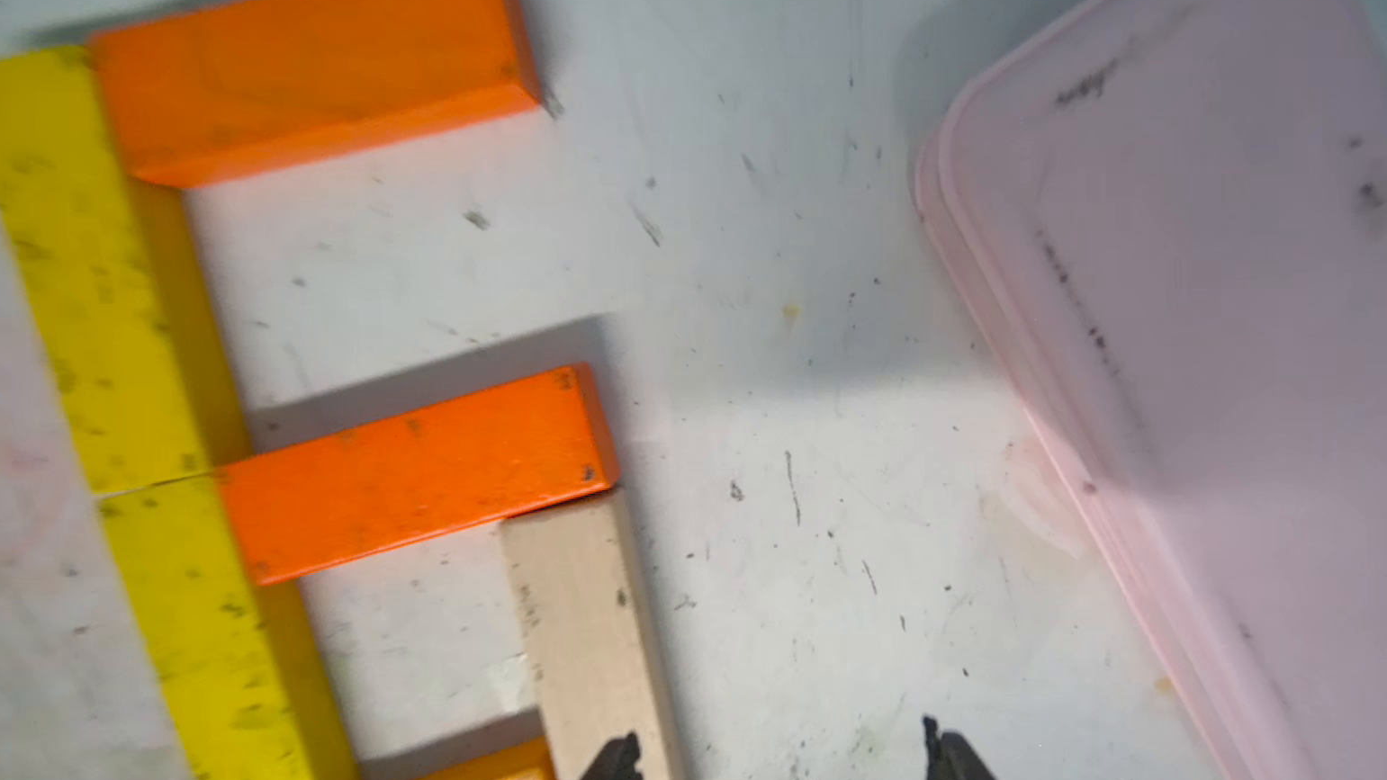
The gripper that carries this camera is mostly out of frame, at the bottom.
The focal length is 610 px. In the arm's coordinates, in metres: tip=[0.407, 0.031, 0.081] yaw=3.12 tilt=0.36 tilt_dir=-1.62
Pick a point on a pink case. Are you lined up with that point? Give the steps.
Pink case: at (1189, 222)
Going straight down, the gripper lands at: (767, 585)
Gap right in the picture ≈ 0.086 m
Gap up in the picture ≈ 0.085 m
Picture right, in the arm's axes = (cos(yaw), sin(yaw)) = (cos(3.12), sin(3.12)) = (-1.000, 0.022)
Picture up, in the arm's axes = (-sin(yaw), cos(yaw)) = (-0.022, -1.000)
Move = gap right × picture right + gap up × picture up = 0.086 × (-1.000, 0.022) + 0.085 × (-0.022, -1.000) = (-0.088, -0.083) m
New position = tip + move = (0.407, 0.031) + (-0.088, -0.083) = (0.319, -0.052) m
Length of the move = √((-0.088)² + (-0.083)²) = 0.121 m
Lined up (within 0.02 m)? 0.121 ≥ 0.02, so no
